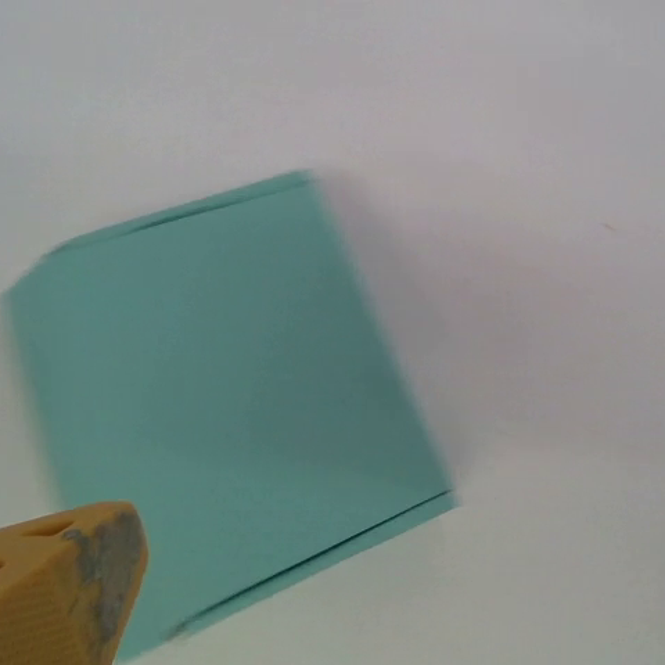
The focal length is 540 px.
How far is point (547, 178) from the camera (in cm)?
29.9
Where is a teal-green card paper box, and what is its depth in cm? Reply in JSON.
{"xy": [216, 387], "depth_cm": 24.0}
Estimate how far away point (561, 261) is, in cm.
28.4
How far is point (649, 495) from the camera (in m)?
0.25
